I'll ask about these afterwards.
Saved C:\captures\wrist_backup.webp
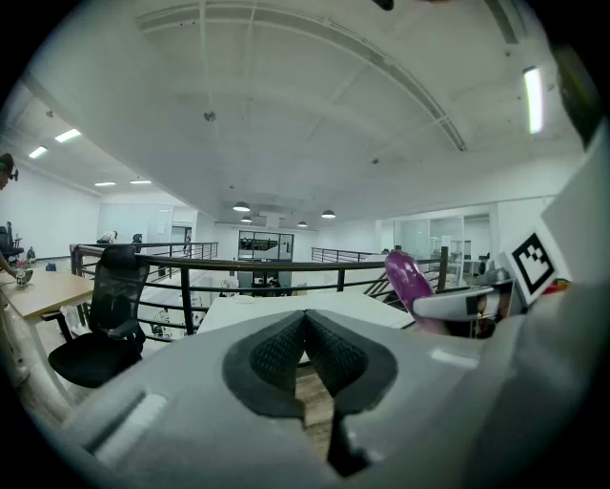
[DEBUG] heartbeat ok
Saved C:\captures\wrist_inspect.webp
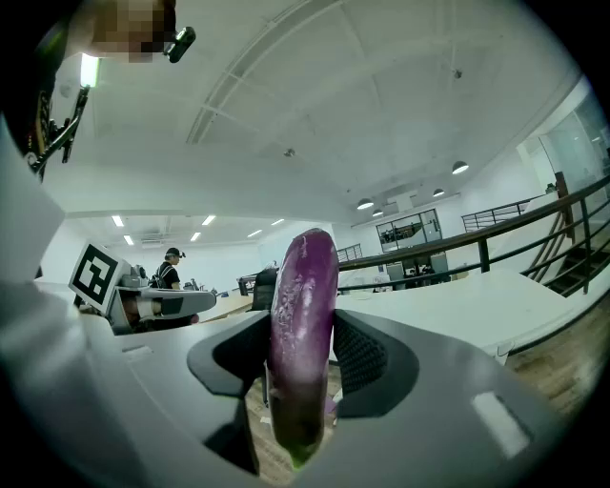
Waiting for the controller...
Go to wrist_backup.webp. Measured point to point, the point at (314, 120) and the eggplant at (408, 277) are 3.37m apart.
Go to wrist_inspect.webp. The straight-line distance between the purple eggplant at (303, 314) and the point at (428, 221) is 8.92m.
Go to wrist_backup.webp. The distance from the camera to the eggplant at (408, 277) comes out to 0.17m.
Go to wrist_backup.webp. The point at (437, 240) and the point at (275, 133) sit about 6.43m from each other.
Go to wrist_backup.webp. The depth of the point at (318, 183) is 5.20m.
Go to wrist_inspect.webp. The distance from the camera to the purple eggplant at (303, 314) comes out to 0.08m.
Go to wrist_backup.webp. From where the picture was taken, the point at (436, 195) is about 3.20m away.
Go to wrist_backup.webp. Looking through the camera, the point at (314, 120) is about 2.39m away.
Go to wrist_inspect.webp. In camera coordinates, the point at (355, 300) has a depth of 0.95m.
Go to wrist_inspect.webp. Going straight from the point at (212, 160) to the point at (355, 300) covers 3.35m.
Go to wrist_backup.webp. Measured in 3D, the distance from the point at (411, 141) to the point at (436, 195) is 1.81m.
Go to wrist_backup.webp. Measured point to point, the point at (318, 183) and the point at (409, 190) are 3.18m apart.
